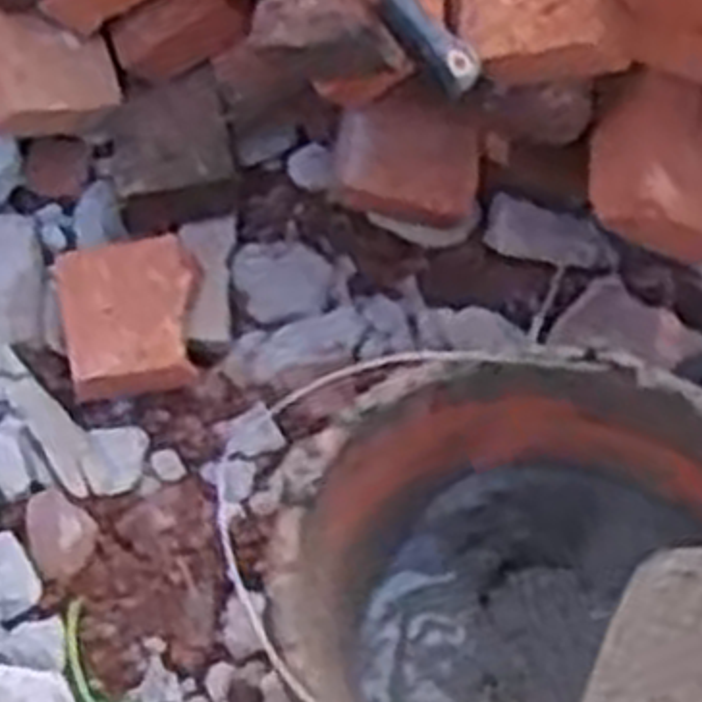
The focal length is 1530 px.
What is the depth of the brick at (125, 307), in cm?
90.4
